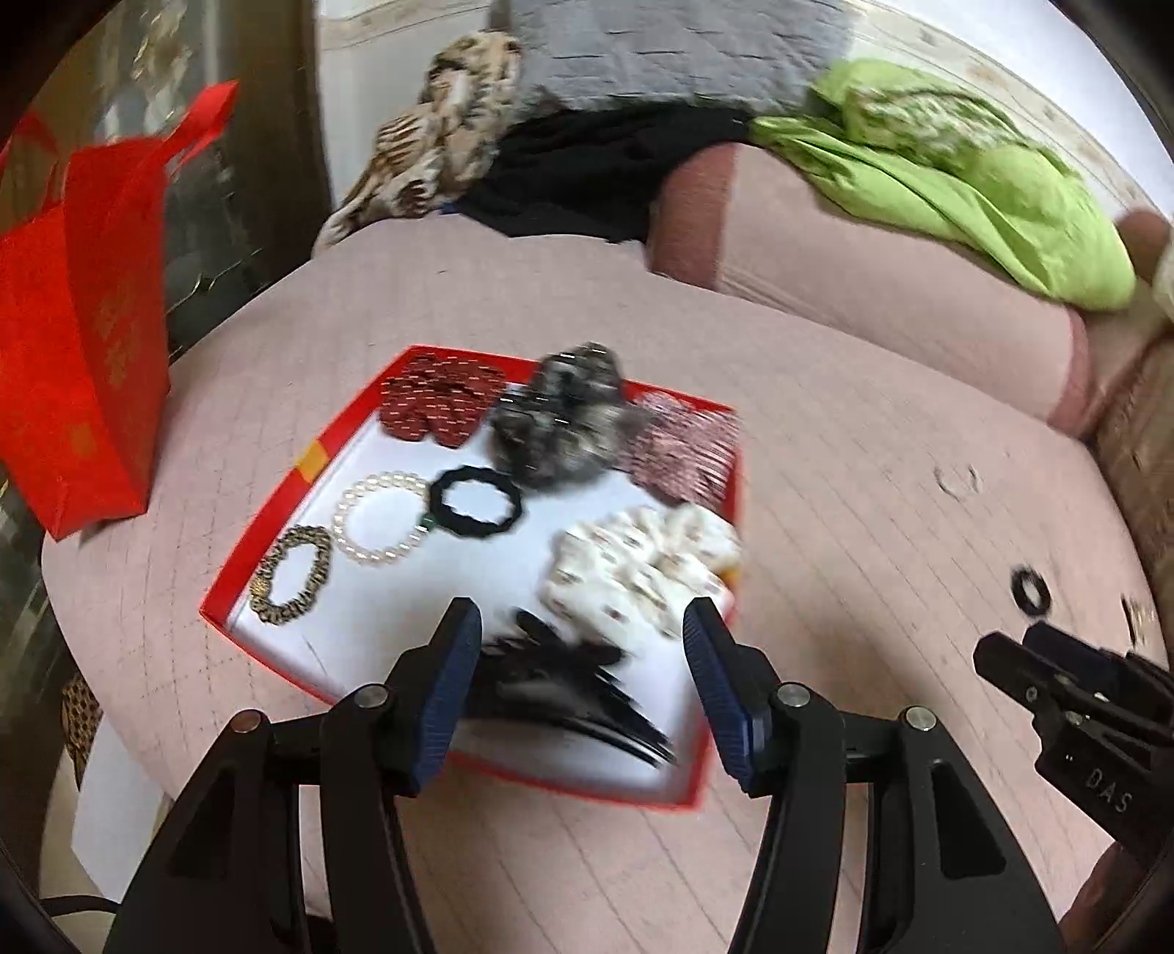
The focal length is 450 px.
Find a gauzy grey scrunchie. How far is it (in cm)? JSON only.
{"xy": [560, 425], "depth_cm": 25.0}
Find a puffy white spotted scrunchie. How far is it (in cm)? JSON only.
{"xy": [646, 565], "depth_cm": 21.5}
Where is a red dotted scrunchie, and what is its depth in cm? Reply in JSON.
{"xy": [436, 400], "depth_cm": 28.5}
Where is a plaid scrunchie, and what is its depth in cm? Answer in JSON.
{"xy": [686, 452], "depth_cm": 27.0}
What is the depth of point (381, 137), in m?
0.543
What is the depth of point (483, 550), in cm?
24.5
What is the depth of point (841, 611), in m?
0.237
